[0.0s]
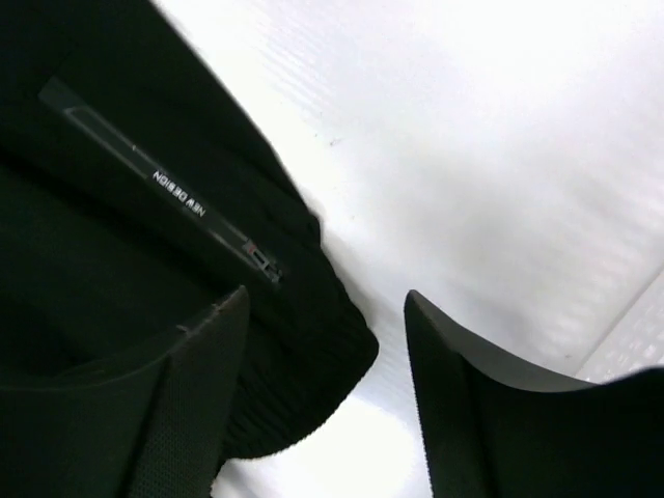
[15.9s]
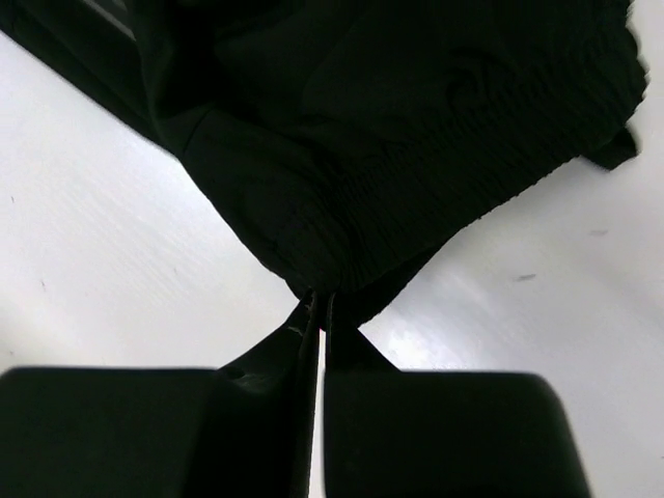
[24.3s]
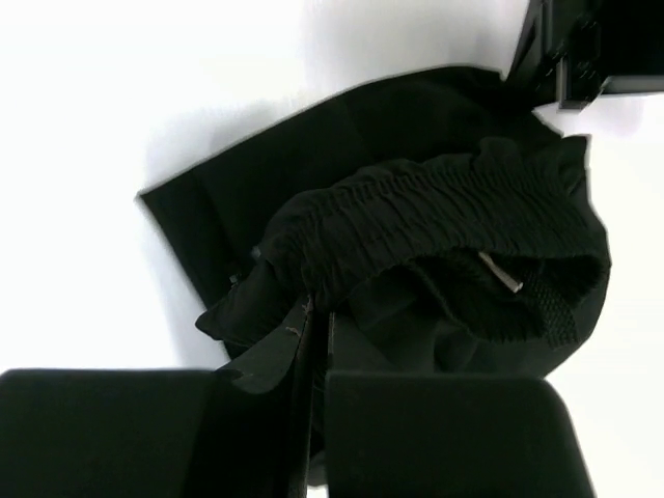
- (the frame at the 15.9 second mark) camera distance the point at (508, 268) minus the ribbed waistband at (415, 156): 4 centimeters
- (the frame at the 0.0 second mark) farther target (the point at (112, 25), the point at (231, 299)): the point at (112, 25)
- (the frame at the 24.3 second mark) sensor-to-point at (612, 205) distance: 31 centimeters
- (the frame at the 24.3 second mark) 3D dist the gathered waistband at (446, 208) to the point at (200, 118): 14 centimeters
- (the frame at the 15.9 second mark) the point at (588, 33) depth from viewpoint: 15 centimeters
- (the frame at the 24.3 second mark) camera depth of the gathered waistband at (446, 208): 14 centimeters
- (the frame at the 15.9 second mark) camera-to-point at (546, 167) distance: 15 centimeters
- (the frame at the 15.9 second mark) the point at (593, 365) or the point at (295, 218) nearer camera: the point at (295, 218)
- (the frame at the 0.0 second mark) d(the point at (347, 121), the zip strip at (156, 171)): 11 centimeters
